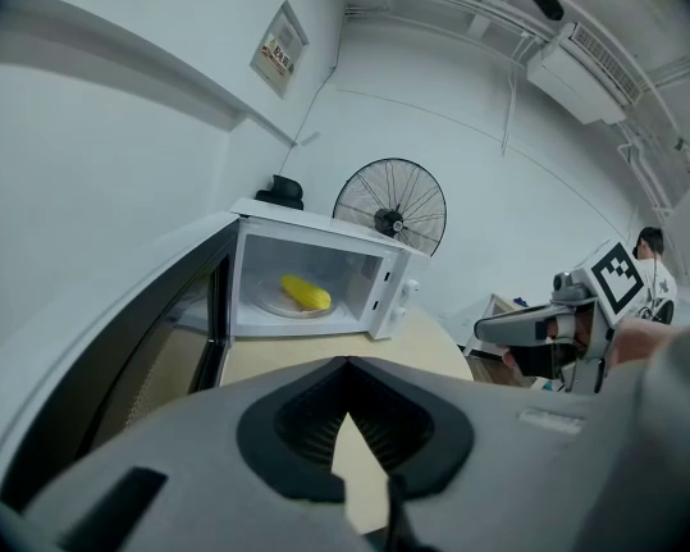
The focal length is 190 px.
Question: What's the range from the camera to the corn near (305, 292)? (Unit: inches) Just the number.
Answer: 17.6

Question: What's the range from the camera to the surface at (405, 220)? (Unit: inches) Just the number.
Answer: 44.3

Question: What's the range from the camera to the surface at (204, 222)? (Unit: inches) Just the number.
Answer: 6.7

Question: What's the range from the camera to the surface at (346, 176)? (Unit: inches) Just the number.
Answer: 61.2

Question: What's the range from the camera to the surface at (196, 131)? (Unit: inches) Just the number.
Answer: 27.3

Question: What's the range from the camera to the surface at (412, 133)? (Unit: inches) Just the number.
Answer: 53.9

Question: Say the depth of the surface at (273, 301). (Unit: inches) Just the number.
Answer: 17.3

Question: What depth does the camera see the surface at (298, 302) at? (Unit: inches) Just the number.
Answer: 18.2

